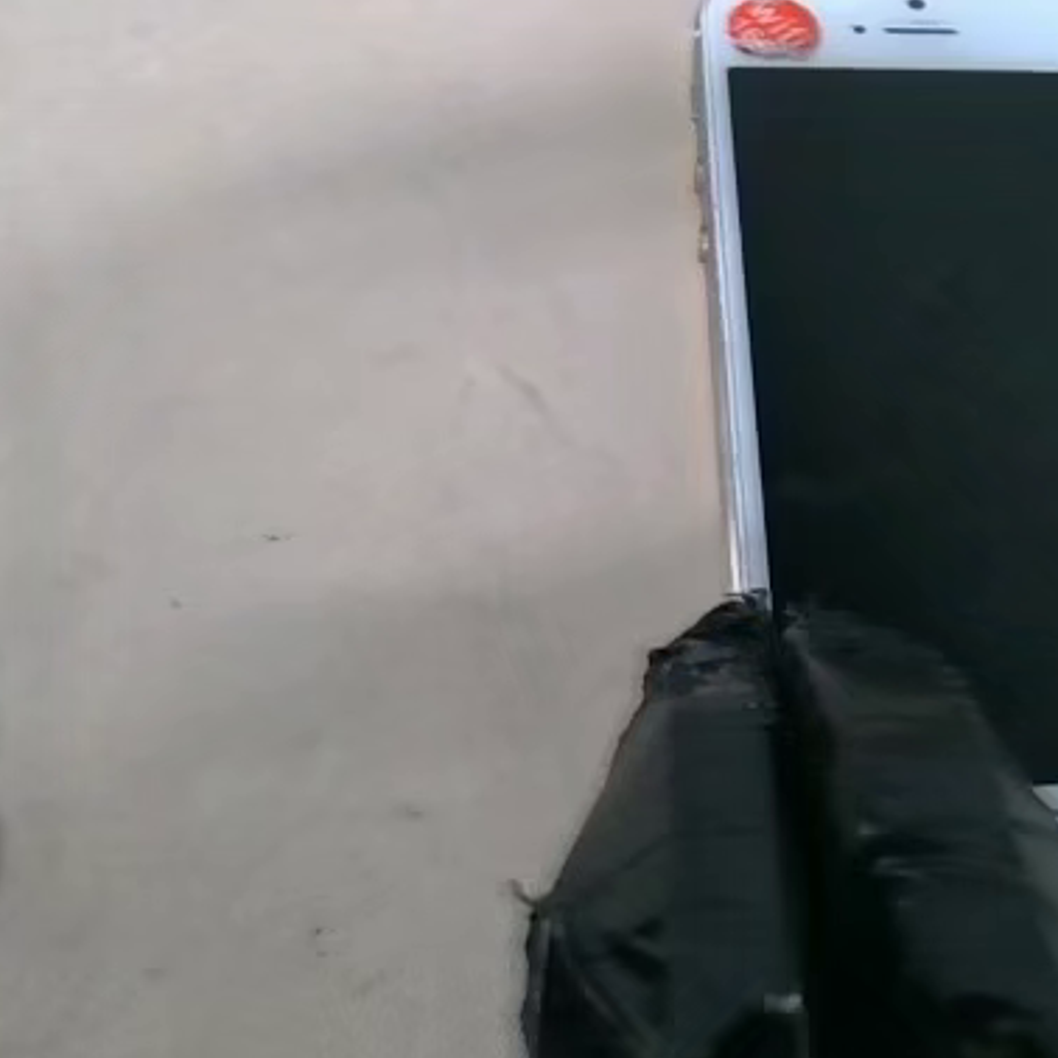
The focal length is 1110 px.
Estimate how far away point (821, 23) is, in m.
0.139
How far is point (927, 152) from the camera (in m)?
0.132
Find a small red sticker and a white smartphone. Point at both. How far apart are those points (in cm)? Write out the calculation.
Small red sticker: at (771, 26), depth ≈ 13.9 cm
White smartphone: at (989, 454), depth ≈ 11.6 cm
Offset across the image ≈ 6.0 cm
Depth offset = 13.9 - 11.6 = 2.3 cm
Distance = sqrt(offset across the image^2 + depth offset^2) = sqrt(6.0^2 + 2.3^2) = 6.4 cm
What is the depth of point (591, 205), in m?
0.128
